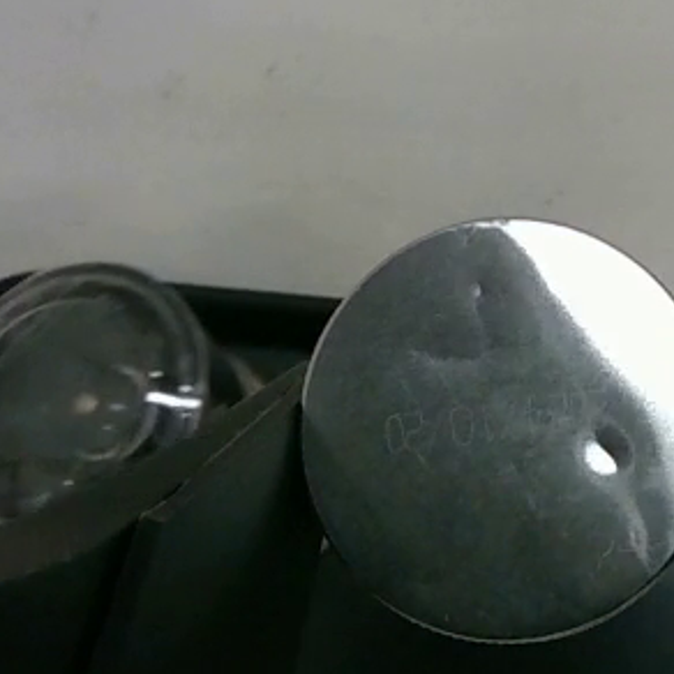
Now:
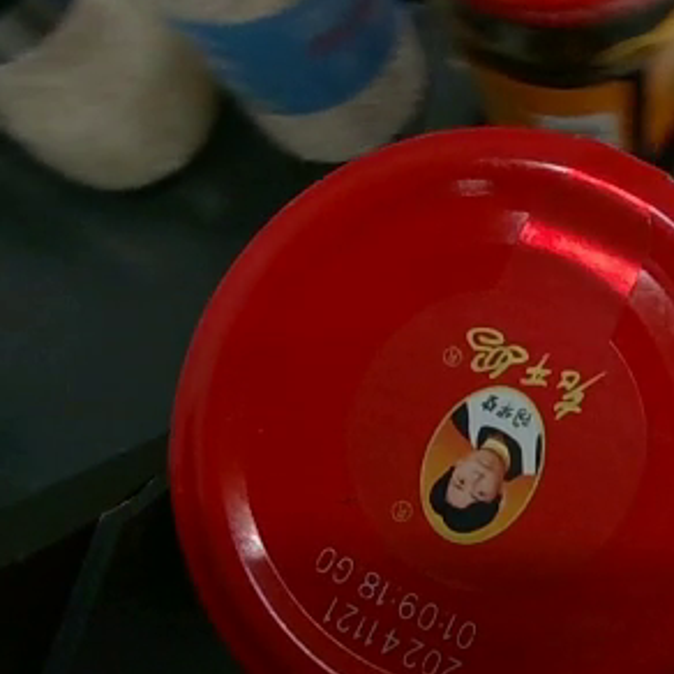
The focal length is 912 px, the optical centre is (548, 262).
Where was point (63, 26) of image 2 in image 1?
hidden
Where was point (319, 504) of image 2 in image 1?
moved
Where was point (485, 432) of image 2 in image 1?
out of view
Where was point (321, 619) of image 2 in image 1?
moved
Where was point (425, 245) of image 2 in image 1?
out of view
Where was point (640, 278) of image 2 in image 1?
out of view
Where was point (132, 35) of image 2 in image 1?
hidden
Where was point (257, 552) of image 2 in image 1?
moved
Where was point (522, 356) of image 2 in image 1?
out of view
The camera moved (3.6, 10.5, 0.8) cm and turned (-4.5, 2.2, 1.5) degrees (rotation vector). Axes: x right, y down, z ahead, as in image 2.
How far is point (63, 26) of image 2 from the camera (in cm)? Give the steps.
In image 1: hidden, so can't triangulate
Depth ≈ 23.2 cm
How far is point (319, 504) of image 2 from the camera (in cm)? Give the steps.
In image 1: it moved, so can't triangulate
Depth ≈ 8.8 cm
